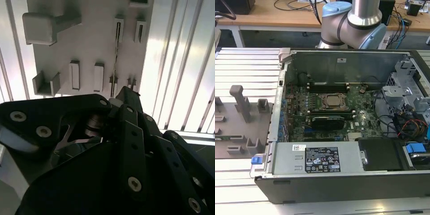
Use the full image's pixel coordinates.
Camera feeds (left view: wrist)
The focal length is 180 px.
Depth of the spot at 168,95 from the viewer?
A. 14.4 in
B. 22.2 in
A.
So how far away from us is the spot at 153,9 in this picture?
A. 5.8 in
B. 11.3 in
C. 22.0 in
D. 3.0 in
B.
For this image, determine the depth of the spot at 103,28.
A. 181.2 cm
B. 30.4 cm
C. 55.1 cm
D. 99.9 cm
B.
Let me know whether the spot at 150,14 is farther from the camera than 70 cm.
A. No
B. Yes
A.
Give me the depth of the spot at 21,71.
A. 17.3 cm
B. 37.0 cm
B.
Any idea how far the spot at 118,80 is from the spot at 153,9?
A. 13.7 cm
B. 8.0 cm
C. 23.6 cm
A.
